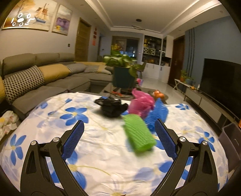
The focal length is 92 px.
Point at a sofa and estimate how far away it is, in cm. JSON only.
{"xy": [45, 78], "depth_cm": 100.4}
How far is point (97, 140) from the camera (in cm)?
20.2
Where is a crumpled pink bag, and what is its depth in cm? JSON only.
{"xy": [141, 104], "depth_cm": 30.3}
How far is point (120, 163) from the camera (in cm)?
15.5
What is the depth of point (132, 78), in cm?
63.1
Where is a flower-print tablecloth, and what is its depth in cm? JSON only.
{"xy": [105, 151], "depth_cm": 18.0}
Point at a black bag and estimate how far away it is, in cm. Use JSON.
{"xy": [111, 108], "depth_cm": 29.3}
